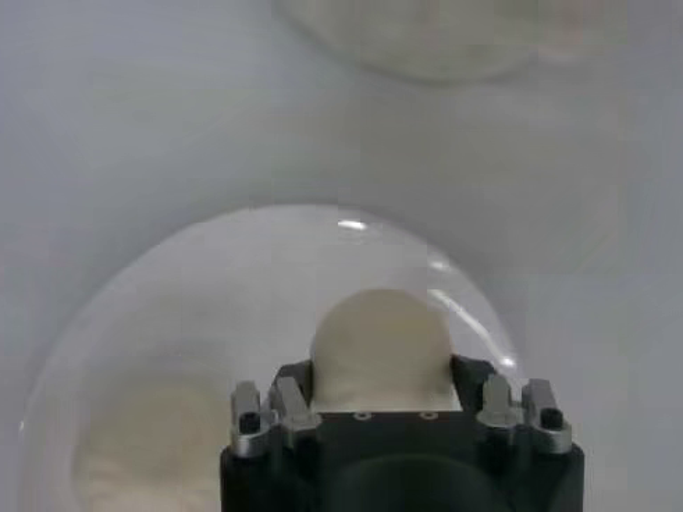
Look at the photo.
depth order the point at <650, 490> vs the plate at pixel <164, 306> - farther = point at <650, 490>
estimated 3D distance, the point at <409, 256> to the point at <52, 85> (mm) = 244
estimated 3D distance, the plate at pixel <164, 306> to the bun at pixel <381, 348> (mm) = 134
